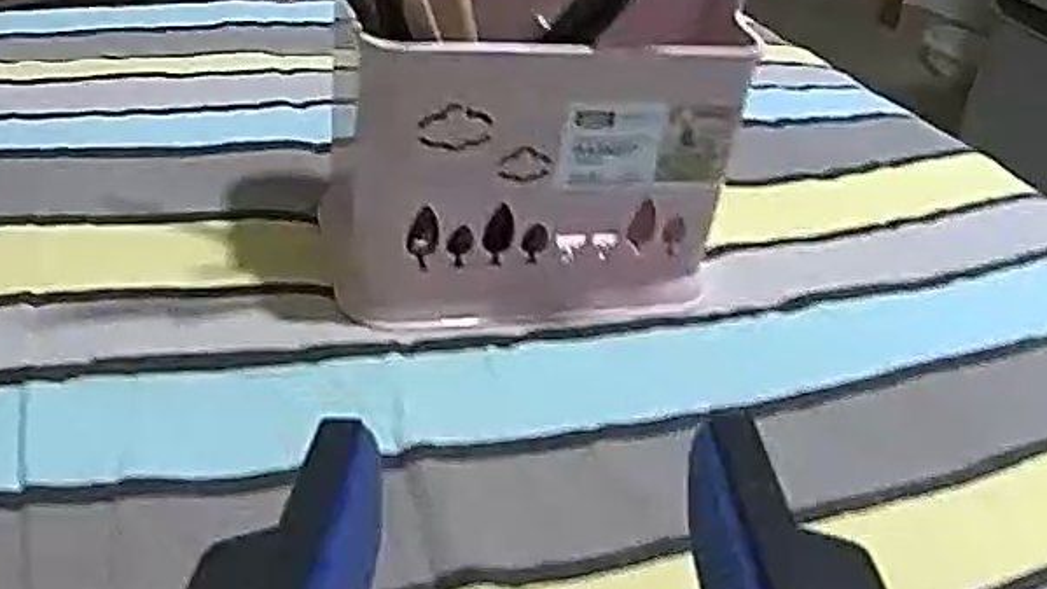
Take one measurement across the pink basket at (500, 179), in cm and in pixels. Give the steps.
True size ≈ 14.5 cm
Edges: (334, 99), (739, 120)
Size in pixels = sqrt((739 - 334)^2 + (120 - 99)^2) = 406 px
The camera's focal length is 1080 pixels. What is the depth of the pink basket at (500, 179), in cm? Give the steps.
Distance = focal length * true size / size in pixels = 1080 * 14.5 / 406 = 38.6 cm
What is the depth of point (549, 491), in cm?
31.5
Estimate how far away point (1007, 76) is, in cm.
130.4
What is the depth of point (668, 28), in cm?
40.8
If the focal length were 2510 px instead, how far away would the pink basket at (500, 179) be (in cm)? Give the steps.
Distance = focal length * true size / size in pixels = 2510 * 14.5 / 406 = 89.6 cm
